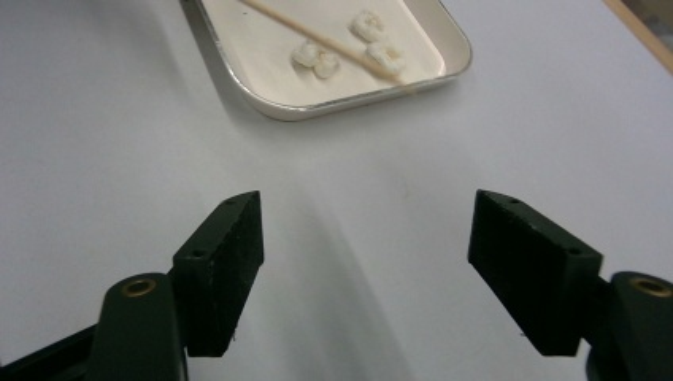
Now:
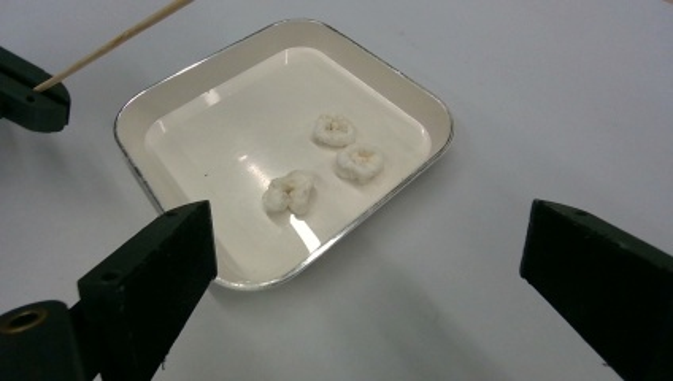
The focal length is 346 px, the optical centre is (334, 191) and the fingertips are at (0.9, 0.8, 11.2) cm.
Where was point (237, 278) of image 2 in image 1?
[251, 91]
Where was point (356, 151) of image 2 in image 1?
[385, 48]
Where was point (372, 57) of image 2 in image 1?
out of view
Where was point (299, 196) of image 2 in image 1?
[328, 59]
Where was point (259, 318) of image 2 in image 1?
[261, 139]
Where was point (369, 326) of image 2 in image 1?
[352, 179]
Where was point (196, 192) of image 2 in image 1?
[230, 25]
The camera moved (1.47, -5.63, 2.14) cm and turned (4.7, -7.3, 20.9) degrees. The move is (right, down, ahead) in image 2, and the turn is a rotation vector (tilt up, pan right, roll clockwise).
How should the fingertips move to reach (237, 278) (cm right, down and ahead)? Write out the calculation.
In image 1: (251, 91)
Lens distortion: small
Without the rotation = (251, 91) rotated by (-4.7, 7.3, -20.9) degrees = (273, 149)
Shift in y = 149 − 278 = -129 px
Pixels from centre = 149 − 191 = -42 px
Depth = (focal length × move down − pixels from centre × move ahead) / shift = (346 × (-5.63) − (-42) × 2.14) / (-129) = (-1947.98 − (-89.88)) / (-129) = -1858.1 / (-129) = 14.4 cm
Right of the camera = (x − centre x) × depth / focal length = (237 − 334) × 14.4 / 346 = -4.0 cm
Down from the camera = (y − centre y) × depth / focal length = (278 − 191) × 14.4 / 346 = 3.6 cm
Offset = (right, down, depth) − fingertips = (-4.0, 3.6, 14.4) − (0.9, 0.8, 11.2) = (-4.9, 2.8, 3.2) cm
If I closed now, would that point be between the fingertips? no
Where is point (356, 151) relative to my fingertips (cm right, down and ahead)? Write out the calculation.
In image 1: (385, 48)
Lens distortion: small
Without the rotation = (385, 48) rotated by (-4.7, 7.3, -20.9) degrees = (379, 61)
Shift in y = 61 − 151 = -90 px
Pixels from centre = 61 − 191 = -130 px
Depth = (focal length × move down − pixels from centre × move ahead) / shift = (346 × (-5.63) − (-130) × 2.14) / (-90) = (-1947.98 − (-278.2)) / (-90) = -1669.78 / (-90) = 18.6 cm
Right of the camera = (x − centre x) × depth / focal length = (356 − 334) × 18.6 / 346 = 1.2 cm
Down from the camera = (y − centre y) × depth / focal length = (151 − 191) × 18.6 / 346 = -2.2 cm
Offset = (right, down, depth) − fingertips = (1.2, -2.2, 18.6) − (0.9, 0.8, 11.2) = (0.3, -3.0, 7.4) cm
If I closed now, would that point be between the fingertips? no
